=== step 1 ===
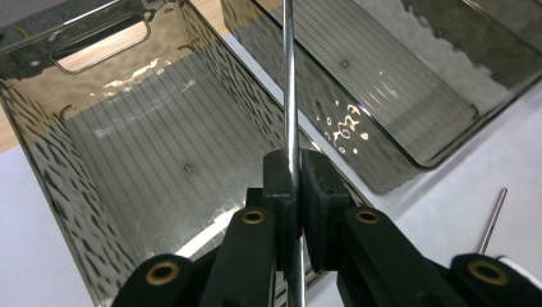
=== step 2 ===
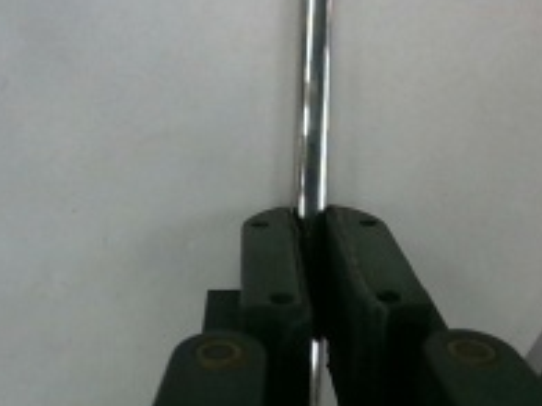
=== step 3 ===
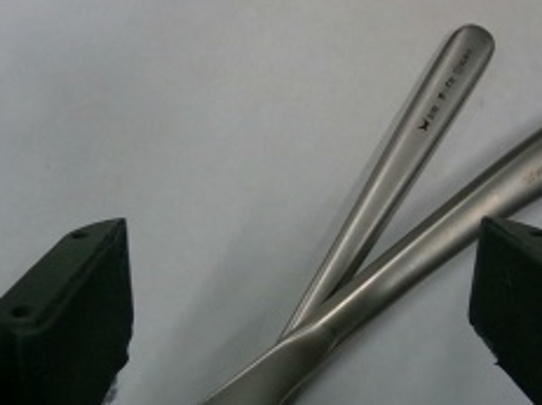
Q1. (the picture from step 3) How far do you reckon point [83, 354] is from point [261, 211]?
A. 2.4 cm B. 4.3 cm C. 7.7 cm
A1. C. 7.7 cm

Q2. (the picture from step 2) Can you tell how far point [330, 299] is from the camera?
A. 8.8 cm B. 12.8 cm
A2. A. 8.8 cm

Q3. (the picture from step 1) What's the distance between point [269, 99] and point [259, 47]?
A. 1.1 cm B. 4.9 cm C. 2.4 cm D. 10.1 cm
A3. D. 10.1 cm

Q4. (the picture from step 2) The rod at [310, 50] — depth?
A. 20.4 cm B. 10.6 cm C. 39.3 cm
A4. B. 10.6 cm

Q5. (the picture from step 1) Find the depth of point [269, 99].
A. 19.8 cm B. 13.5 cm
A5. A. 19.8 cm

